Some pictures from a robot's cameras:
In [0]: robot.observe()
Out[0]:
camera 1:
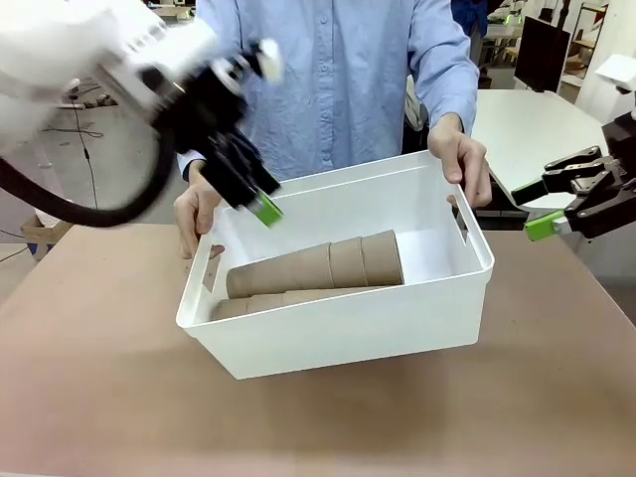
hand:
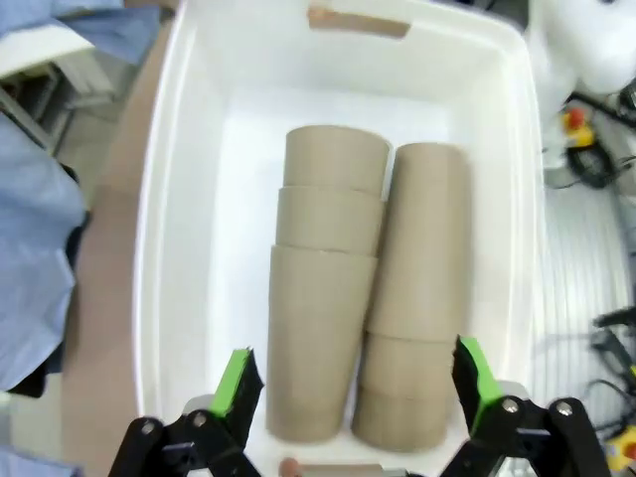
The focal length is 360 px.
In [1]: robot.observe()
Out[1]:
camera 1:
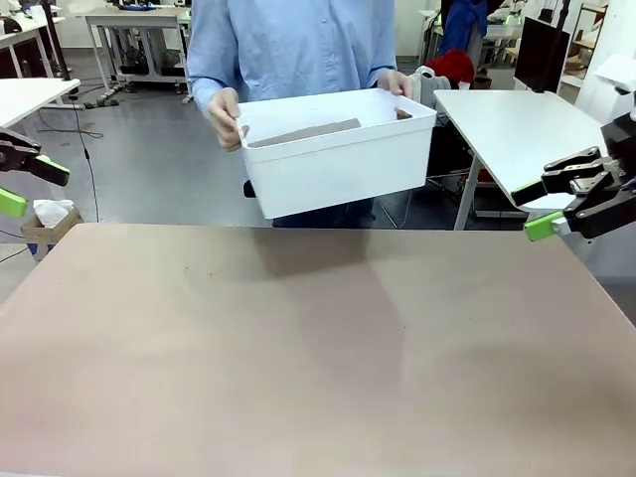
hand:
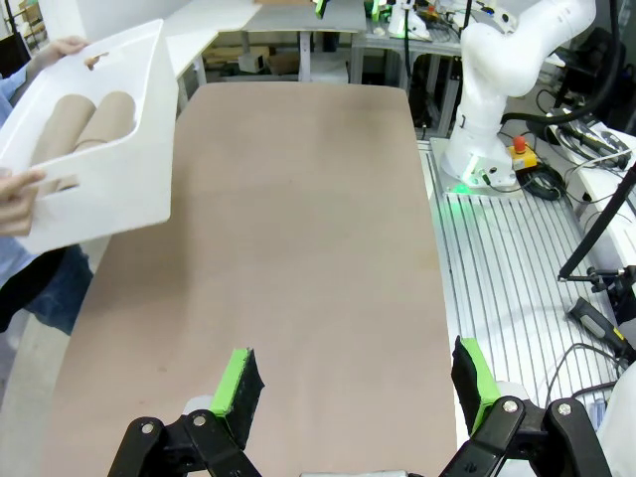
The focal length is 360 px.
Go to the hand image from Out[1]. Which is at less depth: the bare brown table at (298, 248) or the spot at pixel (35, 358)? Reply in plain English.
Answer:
The bare brown table at (298, 248) is closer to the camera.
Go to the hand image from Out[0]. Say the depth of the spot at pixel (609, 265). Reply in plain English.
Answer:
The spot at pixel (609, 265) sits about 0.623 meters away.
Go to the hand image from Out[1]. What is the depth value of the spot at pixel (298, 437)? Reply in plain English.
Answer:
I'd say 0.412 meters.
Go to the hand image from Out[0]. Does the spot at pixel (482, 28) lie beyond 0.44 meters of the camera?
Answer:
Nope
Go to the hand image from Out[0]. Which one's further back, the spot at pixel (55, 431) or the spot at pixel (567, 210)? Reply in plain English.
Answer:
The spot at pixel (55, 431) is farther.
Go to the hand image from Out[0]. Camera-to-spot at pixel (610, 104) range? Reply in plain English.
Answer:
Depth: 0.657 meters.
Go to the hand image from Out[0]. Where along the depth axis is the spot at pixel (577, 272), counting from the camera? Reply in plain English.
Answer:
0.621 meters.
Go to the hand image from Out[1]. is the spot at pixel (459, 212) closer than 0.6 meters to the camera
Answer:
Nope
